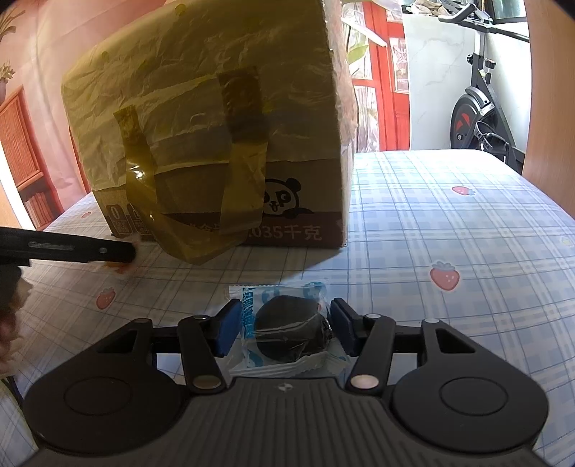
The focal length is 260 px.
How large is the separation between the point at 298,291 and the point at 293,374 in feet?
0.135

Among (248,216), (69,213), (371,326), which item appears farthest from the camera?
(69,213)

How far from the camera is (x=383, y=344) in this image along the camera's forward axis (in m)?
0.072

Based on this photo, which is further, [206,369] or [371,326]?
[371,326]

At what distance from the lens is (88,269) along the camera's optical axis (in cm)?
25.5

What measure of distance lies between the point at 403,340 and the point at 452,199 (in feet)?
0.790

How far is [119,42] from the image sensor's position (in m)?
0.142

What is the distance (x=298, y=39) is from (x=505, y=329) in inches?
8.82

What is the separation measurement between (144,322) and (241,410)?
0.181ft

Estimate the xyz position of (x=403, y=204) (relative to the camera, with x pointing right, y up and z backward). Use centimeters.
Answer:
(12.5, 3.6, -26.1)

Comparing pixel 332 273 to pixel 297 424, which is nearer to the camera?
pixel 297 424

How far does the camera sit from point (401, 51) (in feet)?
1.605

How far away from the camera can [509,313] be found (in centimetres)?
12.9

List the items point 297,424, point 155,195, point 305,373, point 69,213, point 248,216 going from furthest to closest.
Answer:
point 69,213, point 155,195, point 248,216, point 305,373, point 297,424

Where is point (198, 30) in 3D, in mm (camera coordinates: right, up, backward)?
(-57, 138, -132)

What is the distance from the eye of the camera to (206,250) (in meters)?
0.199

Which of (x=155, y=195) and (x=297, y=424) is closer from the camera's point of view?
(x=297, y=424)

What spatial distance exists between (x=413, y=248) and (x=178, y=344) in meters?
0.188

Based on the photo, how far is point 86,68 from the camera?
6.30 inches

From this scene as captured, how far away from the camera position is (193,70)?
0.498 feet

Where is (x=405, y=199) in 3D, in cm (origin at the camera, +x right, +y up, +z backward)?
(13.1, 4.2, -26.8)

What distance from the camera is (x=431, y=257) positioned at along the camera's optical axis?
0.189 meters

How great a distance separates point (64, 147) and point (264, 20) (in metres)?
0.722
